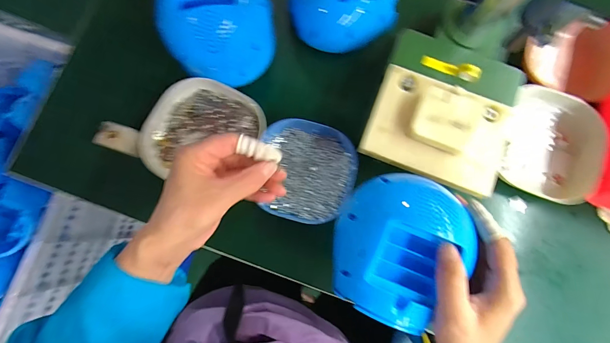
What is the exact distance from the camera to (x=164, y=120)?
42.5cm

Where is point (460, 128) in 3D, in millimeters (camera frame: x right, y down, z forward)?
(167, -46, 338)

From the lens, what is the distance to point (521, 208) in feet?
1.367

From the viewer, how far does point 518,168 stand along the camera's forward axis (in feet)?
1.515

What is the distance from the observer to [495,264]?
0.276 metres

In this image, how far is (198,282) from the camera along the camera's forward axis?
611mm

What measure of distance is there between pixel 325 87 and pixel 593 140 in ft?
1.159

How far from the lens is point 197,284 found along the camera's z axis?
61.0 cm

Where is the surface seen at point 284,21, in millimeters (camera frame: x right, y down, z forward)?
(-30, -221, 464)

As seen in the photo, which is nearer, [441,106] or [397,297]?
[397,297]

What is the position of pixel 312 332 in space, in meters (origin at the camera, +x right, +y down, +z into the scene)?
(0.010, 0.208, 0.408)

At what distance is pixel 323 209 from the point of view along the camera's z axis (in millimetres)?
411

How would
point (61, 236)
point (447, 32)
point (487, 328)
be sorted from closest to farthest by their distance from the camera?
point (487, 328) → point (447, 32) → point (61, 236)

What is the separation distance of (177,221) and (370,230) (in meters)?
0.165

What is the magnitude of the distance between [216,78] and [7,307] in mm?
448

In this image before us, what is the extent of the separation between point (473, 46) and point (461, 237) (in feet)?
0.824

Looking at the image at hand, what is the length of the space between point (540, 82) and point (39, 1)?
2474 mm

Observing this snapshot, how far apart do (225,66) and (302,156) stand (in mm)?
154

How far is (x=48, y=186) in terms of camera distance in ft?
1.560

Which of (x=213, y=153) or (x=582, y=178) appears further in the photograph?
(x=582, y=178)

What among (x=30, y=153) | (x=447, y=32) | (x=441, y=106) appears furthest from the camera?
(x=30, y=153)

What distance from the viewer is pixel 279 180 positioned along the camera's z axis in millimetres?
307

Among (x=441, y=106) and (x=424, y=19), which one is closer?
(x=441, y=106)
